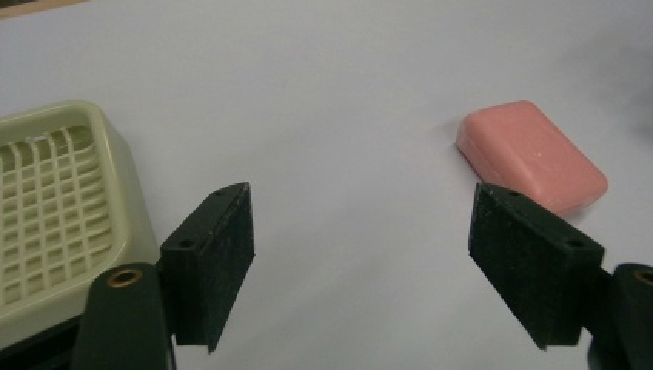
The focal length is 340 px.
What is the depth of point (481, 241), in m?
0.094
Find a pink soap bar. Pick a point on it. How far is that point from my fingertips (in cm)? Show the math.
Where the fingertips would meet: pixel (355, 207), depth ≈ 11.4 cm
Pink soap bar: pixel (524, 158), depth ≈ 19.0 cm
Ahead = object depth − fingertip depth = 19.0 − 11.4 = 7.6 cm
Right of the fingertips ≈ 10.4 cm
Down from the fingertips ≈ -2.3 cm
Straight-line distance = √(ahead² + right² + down²) = √(7.6² + 10.4² + (-2.3)²) = 13.1 cm
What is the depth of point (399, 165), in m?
0.218
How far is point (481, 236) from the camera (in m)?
0.094
